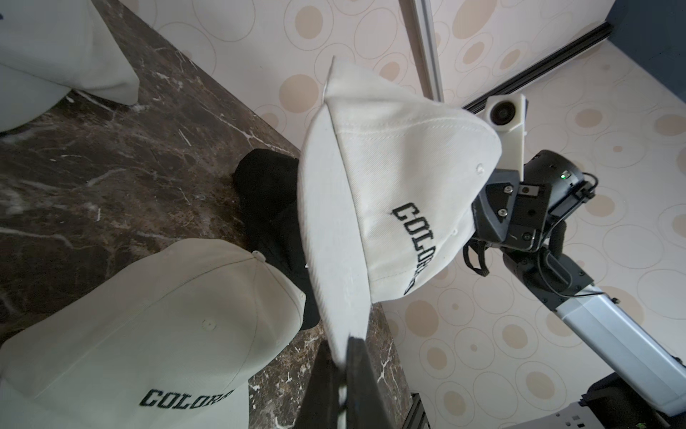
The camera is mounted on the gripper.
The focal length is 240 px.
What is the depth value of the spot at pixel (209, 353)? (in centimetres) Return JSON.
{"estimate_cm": 17.0}
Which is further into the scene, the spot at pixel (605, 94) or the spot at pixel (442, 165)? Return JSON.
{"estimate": "spot at pixel (605, 94)"}
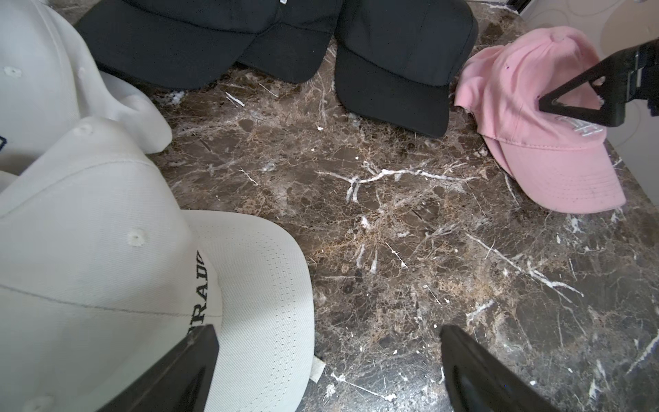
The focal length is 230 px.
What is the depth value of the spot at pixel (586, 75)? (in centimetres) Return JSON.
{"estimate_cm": 24.9}
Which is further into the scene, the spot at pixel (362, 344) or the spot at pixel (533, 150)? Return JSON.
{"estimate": "spot at pixel (533, 150)"}
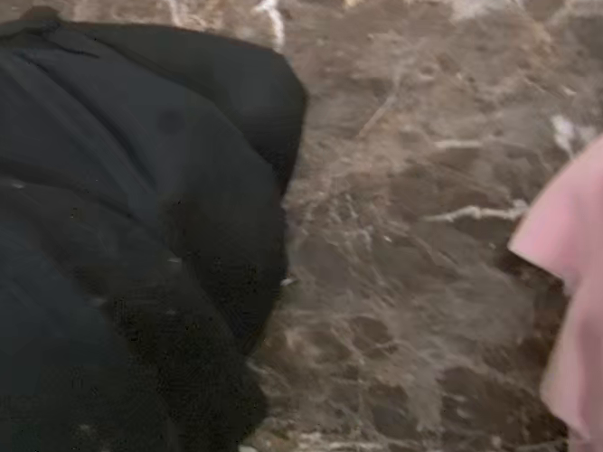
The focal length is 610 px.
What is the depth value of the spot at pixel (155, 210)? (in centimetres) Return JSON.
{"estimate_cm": 17.3}
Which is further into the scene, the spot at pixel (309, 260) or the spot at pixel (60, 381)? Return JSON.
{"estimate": "spot at pixel (309, 260)"}
